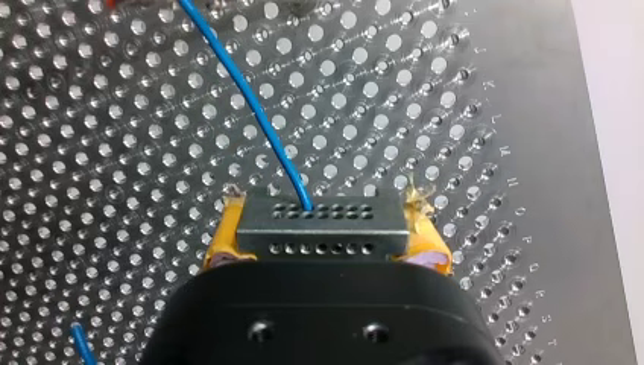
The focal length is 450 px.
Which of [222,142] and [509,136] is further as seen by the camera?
[222,142]

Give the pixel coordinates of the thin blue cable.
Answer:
(252, 107)

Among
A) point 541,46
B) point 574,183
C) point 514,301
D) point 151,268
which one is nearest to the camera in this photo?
point 541,46

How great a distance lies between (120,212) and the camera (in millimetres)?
322

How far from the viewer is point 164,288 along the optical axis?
0.34 m

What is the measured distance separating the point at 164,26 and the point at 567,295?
303 mm

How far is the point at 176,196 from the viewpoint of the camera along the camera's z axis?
12.27 inches

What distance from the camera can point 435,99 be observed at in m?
0.27

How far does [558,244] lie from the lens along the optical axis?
0.933 feet

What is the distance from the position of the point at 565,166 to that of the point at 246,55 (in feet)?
0.65

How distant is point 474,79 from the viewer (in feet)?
0.85

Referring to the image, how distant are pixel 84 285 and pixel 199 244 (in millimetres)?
105

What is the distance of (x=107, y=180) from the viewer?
1.033 ft

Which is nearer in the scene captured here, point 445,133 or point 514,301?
point 445,133

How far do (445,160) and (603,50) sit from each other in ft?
0.33

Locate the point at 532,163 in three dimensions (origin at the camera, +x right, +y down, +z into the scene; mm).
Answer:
(125, -14, 270)

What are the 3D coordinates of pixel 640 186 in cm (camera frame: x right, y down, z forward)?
(18.9, -0.1, 27.0)

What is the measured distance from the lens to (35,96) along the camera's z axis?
301mm
